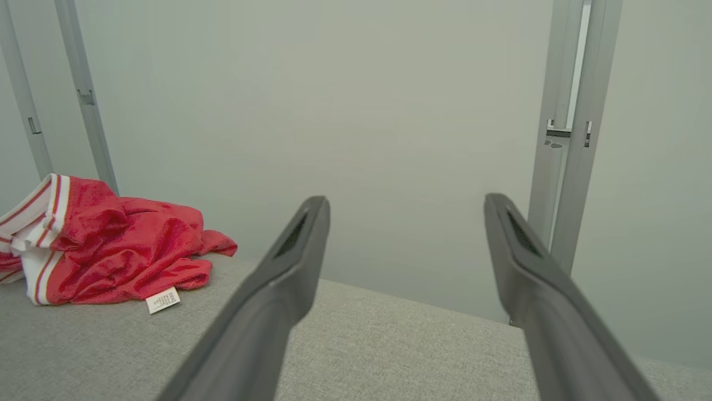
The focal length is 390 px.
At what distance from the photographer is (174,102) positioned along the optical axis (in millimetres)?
810

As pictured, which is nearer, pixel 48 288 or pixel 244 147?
pixel 48 288

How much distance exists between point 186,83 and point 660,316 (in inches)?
35.70

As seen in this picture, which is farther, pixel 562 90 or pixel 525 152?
pixel 525 152

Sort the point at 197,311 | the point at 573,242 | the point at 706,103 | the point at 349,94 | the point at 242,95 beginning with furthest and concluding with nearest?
the point at 242,95, the point at 349,94, the point at 573,242, the point at 706,103, the point at 197,311

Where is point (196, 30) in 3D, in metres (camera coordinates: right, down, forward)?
(-0.296, -0.316, 0.722)

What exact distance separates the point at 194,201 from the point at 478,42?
0.678m

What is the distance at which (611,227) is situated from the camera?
0.512 metres

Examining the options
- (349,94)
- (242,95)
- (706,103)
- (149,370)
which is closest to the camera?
(149,370)

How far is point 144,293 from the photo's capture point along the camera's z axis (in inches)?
15.44

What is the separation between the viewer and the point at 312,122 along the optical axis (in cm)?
67.3

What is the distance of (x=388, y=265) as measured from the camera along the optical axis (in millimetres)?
701

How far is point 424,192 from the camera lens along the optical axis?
24.36 inches

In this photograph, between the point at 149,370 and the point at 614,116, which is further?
the point at 614,116

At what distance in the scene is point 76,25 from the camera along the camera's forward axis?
0.869 meters

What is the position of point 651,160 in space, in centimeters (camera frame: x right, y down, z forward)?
(38.3, -5.0, 46.0)

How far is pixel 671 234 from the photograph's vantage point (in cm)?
47.8

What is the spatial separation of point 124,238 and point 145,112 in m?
0.526

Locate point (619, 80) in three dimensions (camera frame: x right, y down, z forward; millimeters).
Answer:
(333, -151, 448)

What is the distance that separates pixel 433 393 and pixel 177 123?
0.758 m

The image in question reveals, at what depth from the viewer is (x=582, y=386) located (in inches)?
2.30

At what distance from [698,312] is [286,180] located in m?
0.682

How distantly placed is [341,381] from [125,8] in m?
0.851
